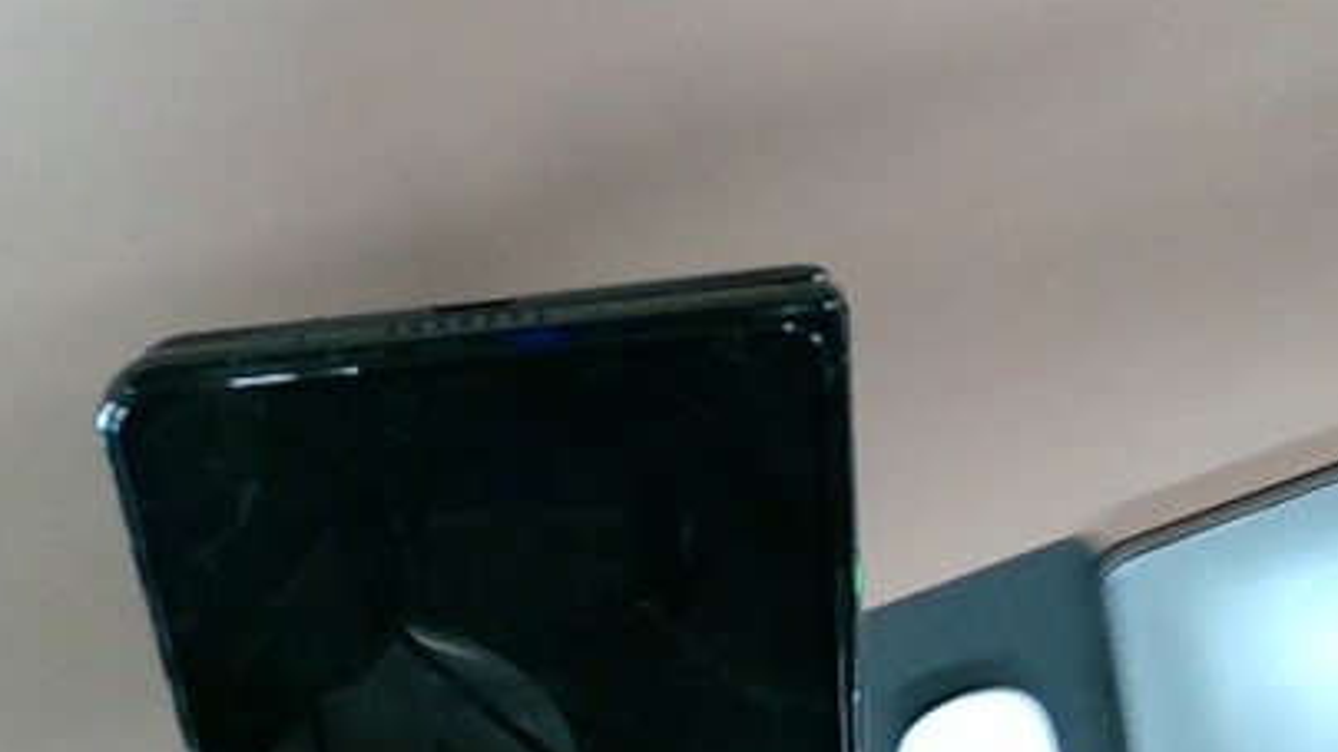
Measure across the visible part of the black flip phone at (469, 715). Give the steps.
Real size ≈ 7.0 cm
Edges: (182, 727), (854, 700)
Apparent size = √((854 - 182)² + (727 - 700)²) = 673 px
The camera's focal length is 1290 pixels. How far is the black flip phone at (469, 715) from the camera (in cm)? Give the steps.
Depth = focal length × real size / apparent size = 1290 × 7.0 / 673 = 13.4 cm
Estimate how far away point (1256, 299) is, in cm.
45.3
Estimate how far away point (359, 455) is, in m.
0.123
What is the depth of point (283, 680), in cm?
13.1
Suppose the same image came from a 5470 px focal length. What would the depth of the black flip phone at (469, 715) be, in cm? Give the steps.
Depth = focal length × real size / apparent size = 5470 × 7.0 / 673 = 56.9 cm
